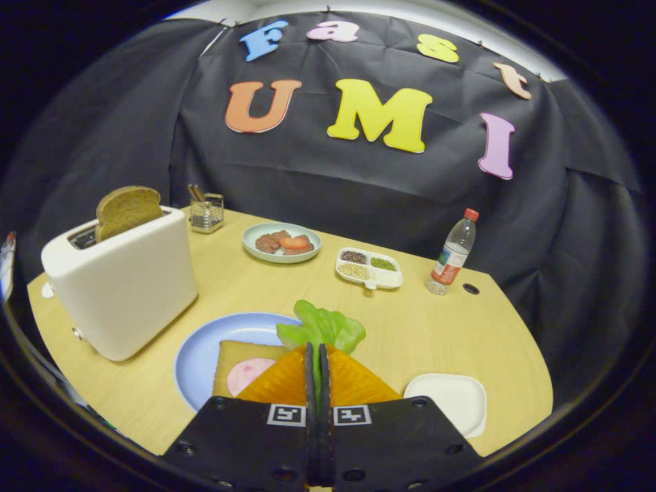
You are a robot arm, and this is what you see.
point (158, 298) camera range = 21.8 centimetres
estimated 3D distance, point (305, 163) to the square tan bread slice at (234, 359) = 75.6 centimetres
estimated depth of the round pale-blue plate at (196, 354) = 20.1 centimetres
